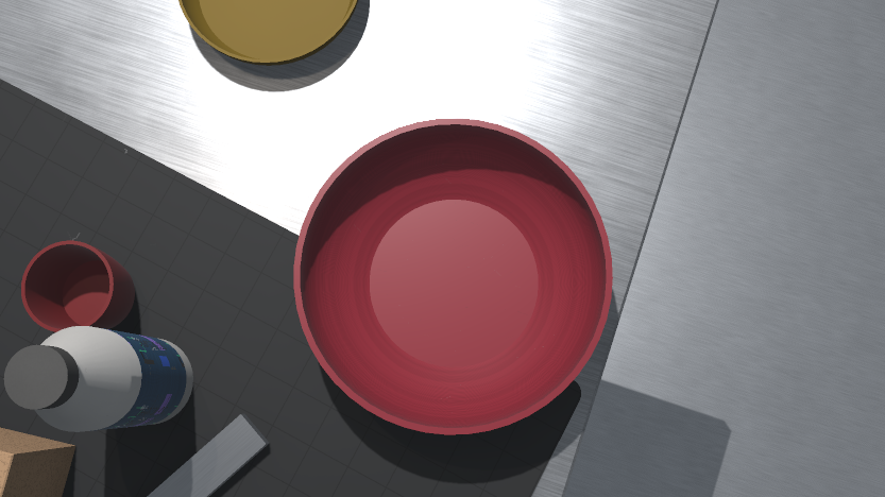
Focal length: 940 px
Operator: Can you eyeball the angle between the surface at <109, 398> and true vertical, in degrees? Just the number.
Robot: 24
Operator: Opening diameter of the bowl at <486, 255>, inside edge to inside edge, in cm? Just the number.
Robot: 18.0
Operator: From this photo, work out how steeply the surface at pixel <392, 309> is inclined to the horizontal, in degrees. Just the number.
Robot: 0
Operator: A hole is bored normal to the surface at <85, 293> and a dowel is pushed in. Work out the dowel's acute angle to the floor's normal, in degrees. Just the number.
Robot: 0
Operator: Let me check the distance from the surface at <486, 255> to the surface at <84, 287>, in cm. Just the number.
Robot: 25.9
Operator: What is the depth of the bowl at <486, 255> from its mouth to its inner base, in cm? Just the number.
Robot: 4.9
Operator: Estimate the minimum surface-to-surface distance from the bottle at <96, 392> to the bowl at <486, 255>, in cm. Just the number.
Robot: 8.2
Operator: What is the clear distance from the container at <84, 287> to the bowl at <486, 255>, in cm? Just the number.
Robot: 10.8
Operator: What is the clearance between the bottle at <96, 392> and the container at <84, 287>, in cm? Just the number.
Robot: 1.1
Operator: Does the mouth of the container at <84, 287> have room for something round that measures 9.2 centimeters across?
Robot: nope
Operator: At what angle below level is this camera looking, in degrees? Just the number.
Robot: 81
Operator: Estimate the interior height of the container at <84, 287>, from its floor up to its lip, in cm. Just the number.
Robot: 4.5
